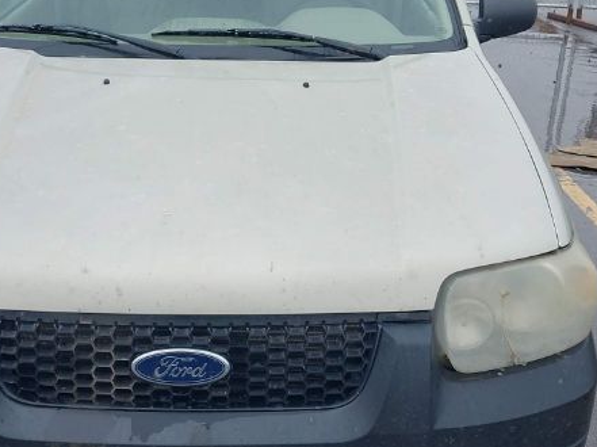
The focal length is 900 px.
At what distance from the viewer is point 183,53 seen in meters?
2.79

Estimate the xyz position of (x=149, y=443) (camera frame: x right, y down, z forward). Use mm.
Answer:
(-317, 466, 1914)

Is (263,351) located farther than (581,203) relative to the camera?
No

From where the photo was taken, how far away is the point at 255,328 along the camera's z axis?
6.40 ft

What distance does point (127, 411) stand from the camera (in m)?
1.96

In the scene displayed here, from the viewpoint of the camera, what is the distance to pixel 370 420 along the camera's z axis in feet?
6.43

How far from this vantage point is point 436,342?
6.63 feet

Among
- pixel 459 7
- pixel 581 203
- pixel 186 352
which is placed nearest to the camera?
pixel 186 352

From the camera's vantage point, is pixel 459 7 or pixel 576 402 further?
pixel 459 7

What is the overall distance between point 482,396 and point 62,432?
0.92 metres

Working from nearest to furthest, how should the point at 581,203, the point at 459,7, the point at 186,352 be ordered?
1. the point at 186,352
2. the point at 459,7
3. the point at 581,203

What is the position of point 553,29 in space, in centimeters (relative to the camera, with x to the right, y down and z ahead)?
(355, -272, 1267)

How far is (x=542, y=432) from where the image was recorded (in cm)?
209

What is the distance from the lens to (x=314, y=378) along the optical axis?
198 cm

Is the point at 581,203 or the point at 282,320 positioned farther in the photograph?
the point at 581,203

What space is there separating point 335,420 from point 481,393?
34cm

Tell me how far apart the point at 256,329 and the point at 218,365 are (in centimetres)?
11

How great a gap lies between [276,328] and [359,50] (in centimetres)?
121

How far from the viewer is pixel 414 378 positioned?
1966mm

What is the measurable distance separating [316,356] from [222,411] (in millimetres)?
236

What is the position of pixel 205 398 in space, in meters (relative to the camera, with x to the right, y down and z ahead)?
(-0.21, 0.38, 1.97)

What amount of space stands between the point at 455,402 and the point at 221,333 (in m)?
0.54

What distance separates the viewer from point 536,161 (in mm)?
2425
